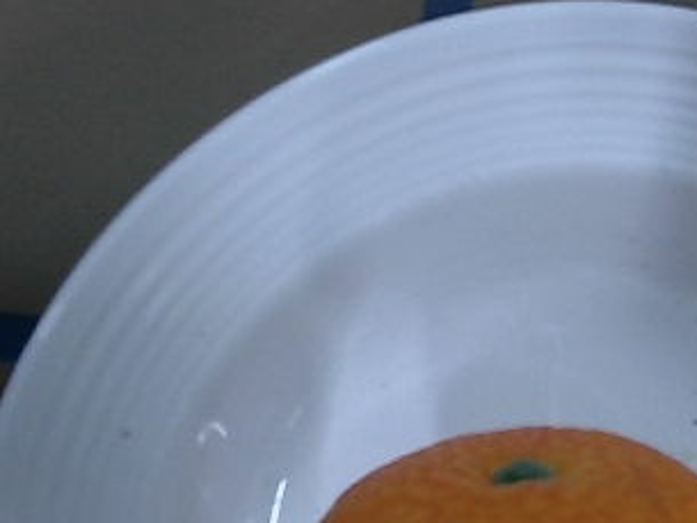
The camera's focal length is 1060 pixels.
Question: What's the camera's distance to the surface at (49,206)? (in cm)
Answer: roughly 21.5 cm

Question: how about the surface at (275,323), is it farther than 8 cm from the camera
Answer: yes

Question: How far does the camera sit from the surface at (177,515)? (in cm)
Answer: roughly 19.7 cm

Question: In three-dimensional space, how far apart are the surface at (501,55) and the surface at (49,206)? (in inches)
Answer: roughly 3.7 in

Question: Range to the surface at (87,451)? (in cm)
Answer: roughly 18.8 cm

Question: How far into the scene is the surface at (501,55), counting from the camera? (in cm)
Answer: roughly 18.6 cm

